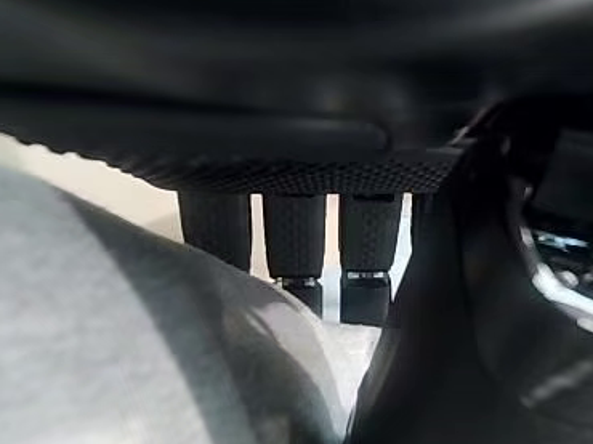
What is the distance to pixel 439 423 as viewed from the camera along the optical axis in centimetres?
6.6

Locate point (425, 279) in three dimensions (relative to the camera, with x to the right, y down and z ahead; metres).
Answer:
(0.019, 0.009, 0.071)

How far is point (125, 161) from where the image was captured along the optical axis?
7.8 centimetres

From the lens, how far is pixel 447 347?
64mm

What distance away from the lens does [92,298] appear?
6.8 centimetres

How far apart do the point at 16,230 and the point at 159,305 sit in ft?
0.07

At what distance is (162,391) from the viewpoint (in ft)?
0.22

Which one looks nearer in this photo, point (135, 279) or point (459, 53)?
point (459, 53)

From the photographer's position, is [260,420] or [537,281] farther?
[260,420]

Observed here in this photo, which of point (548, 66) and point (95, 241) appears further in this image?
point (95, 241)

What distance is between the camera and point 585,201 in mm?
61

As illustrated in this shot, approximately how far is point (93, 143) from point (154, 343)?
0.03m

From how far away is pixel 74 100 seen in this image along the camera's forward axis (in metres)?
0.06

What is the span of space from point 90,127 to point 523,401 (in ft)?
0.21

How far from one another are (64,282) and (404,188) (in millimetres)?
56

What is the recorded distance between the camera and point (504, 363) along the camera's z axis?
57 millimetres

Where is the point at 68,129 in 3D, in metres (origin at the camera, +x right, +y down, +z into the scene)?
(-0.029, -0.012, 0.067)

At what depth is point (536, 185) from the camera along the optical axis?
61mm

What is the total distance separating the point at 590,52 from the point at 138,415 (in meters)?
0.07

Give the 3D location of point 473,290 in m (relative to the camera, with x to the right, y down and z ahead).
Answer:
(0.023, 0.009, 0.061)
